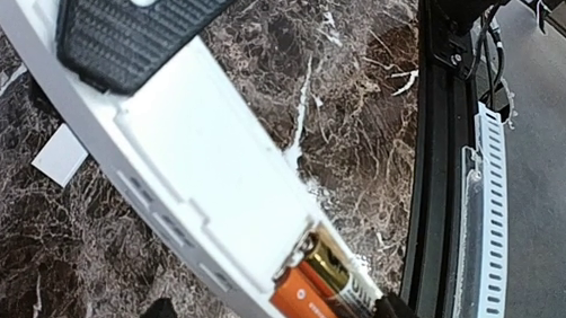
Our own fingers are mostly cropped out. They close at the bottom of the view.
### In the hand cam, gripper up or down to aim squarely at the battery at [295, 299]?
Shift up.

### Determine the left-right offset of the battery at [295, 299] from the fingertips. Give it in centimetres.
Around 0.4 centimeters right.

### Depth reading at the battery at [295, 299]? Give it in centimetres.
Roughly 8.0 centimeters.

